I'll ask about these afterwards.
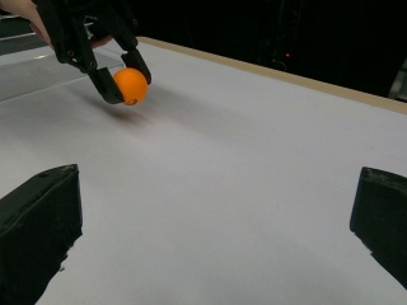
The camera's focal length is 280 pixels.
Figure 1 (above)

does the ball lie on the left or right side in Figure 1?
Left
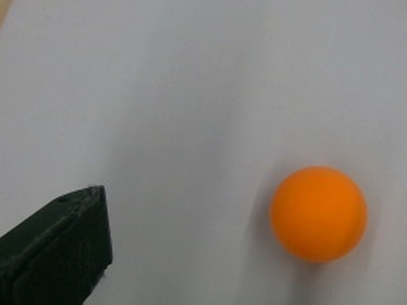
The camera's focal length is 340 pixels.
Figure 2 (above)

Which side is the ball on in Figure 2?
Right
